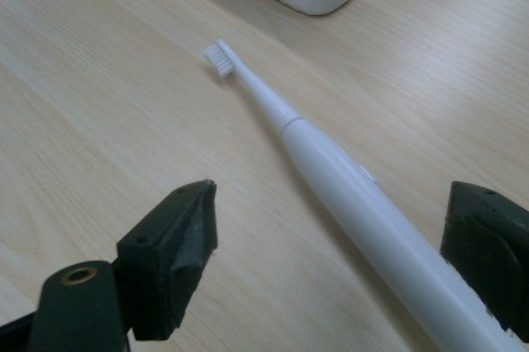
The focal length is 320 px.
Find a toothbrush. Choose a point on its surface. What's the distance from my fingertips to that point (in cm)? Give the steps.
Where the fingertips would meet: at (325, 201), depth ≈ 11.2 cm
Toothbrush: at (432, 290), depth ≈ 12.1 cm
Ahead = object depth - fingertip depth = 12.1 - 11.2 = 0.9 cm
Right of the fingertips ≈ 4.2 cm
Down from the fingertips ≈ 3.5 cm
Straight-line distance = sqrt(ahead^2 + right^2 + down^2) = sqrt(0.9^2 + 4.2^2 + 3.5^2) = 5.5 cm
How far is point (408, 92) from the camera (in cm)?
21.1
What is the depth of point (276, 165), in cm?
17.0
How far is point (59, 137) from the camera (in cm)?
16.3
